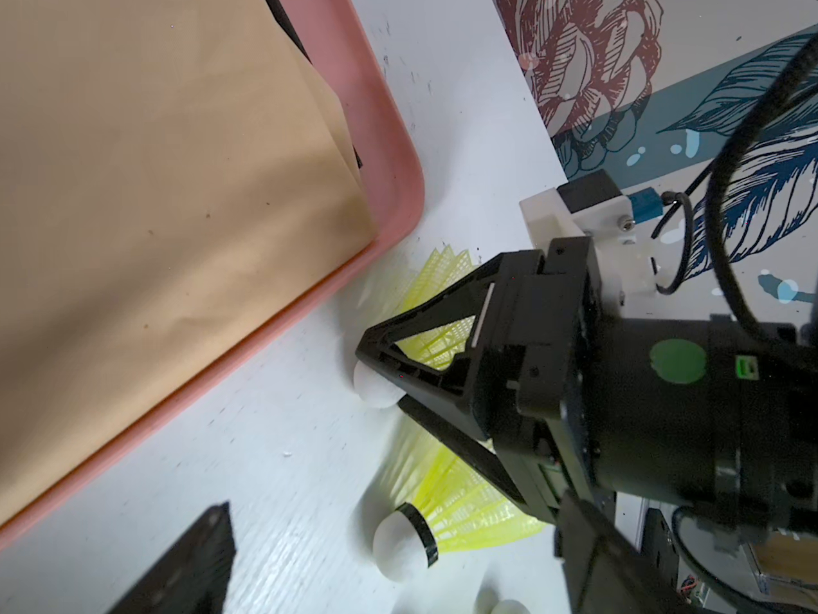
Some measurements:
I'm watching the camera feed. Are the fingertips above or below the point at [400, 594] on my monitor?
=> above
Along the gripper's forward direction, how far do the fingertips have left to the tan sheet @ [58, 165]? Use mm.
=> 68 millimetres
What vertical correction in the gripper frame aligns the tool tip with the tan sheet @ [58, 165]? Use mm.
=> up: 57 millimetres
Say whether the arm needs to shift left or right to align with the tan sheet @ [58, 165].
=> left
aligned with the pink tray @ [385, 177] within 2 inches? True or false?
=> true
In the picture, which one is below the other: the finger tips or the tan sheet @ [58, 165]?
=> the finger tips
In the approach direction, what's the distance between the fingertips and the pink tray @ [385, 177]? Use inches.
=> 6.9 inches
